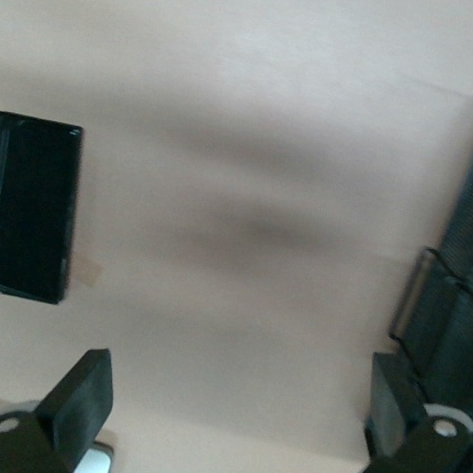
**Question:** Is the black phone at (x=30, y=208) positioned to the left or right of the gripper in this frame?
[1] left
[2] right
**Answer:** [1] left

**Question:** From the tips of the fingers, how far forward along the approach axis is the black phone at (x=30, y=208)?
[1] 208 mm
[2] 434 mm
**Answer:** [1] 208 mm

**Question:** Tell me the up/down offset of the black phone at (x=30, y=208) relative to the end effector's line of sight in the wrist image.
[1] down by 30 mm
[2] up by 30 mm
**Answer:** [2] up by 30 mm

